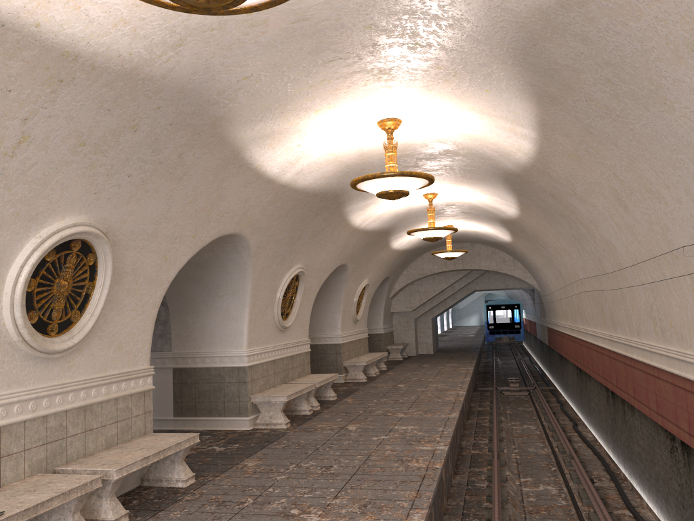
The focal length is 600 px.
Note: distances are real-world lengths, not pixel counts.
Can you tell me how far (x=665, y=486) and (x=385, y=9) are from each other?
6458 mm

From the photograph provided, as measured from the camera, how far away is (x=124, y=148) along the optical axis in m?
5.11

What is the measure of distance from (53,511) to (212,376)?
187 inches

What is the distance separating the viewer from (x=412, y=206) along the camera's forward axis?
510 inches

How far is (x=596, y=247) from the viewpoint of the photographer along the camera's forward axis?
851 centimetres

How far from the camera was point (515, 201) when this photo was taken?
10.7 meters

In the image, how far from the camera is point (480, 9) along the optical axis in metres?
4.20

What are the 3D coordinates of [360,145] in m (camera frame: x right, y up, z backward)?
(0.18, 1.53, -8.01)

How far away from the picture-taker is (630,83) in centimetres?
400

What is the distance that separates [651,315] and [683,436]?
140 centimetres

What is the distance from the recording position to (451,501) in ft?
28.3

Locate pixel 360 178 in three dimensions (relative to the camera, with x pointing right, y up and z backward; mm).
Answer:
(159, 933, -6865)

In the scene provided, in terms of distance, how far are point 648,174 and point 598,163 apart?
92 centimetres

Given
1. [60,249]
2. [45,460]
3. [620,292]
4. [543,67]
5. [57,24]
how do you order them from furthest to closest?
[620,292] > [60,249] > [45,460] > [543,67] > [57,24]

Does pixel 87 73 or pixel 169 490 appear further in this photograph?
pixel 169 490

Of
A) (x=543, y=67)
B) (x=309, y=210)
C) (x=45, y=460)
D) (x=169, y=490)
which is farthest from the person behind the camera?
(x=309, y=210)

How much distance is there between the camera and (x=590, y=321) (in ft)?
37.3

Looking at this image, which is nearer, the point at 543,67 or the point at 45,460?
the point at 543,67

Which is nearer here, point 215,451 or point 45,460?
point 45,460

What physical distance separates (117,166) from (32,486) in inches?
105

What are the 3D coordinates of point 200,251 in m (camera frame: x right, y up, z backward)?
(-2.15, 0.13, -8.87)

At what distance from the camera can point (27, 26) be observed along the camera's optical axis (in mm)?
3581

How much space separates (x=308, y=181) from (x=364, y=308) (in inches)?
385
